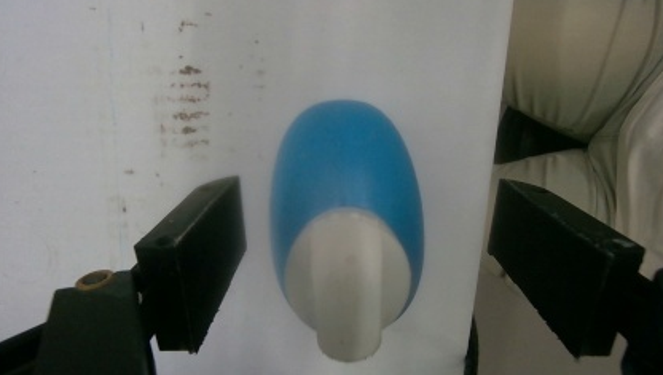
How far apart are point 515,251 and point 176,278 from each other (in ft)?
0.27

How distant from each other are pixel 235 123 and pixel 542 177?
1.132 ft

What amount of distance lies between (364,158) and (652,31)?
1.340ft

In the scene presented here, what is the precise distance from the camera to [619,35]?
1.132ft

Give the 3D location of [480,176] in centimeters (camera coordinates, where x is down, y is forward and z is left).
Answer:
(-0.9, 26.7, -11.6)

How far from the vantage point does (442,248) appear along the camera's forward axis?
0.28 meters

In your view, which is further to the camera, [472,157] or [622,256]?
[472,157]

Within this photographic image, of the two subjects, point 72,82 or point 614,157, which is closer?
point 72,82

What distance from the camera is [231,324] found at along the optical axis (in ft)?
0.96

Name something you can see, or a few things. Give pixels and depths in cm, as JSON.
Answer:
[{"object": "white cap", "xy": [346, 289], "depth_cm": 8.0}]

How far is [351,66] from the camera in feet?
0.84

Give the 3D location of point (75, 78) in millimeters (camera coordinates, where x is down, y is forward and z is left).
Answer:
(-84, 266, 199)

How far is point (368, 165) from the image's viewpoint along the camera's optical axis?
105mm

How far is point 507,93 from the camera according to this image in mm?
413

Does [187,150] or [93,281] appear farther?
[187,150]

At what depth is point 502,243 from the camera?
0.313 ft

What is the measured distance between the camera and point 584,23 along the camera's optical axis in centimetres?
35.3

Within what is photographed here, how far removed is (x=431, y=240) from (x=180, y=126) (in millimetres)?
217
